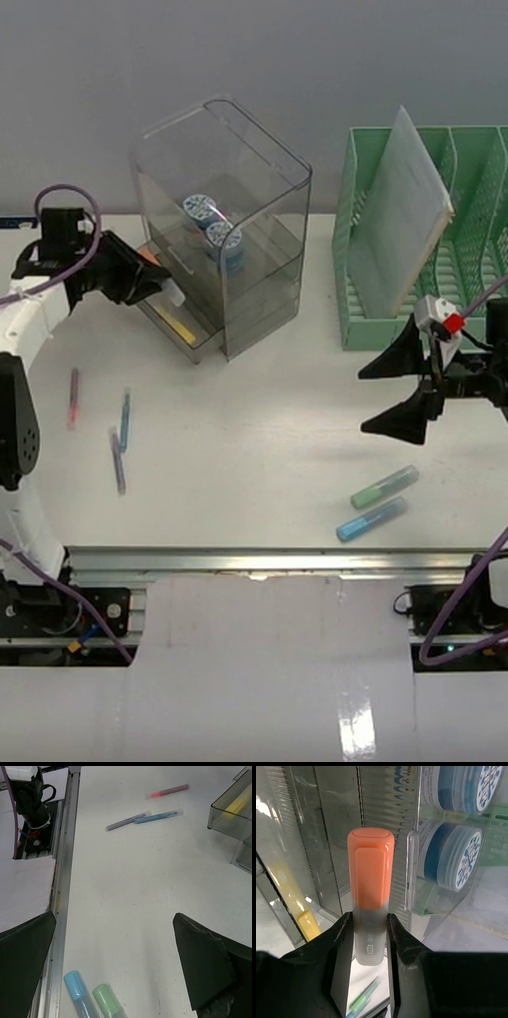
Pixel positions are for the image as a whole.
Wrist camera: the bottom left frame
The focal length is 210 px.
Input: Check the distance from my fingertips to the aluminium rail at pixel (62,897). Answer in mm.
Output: 318
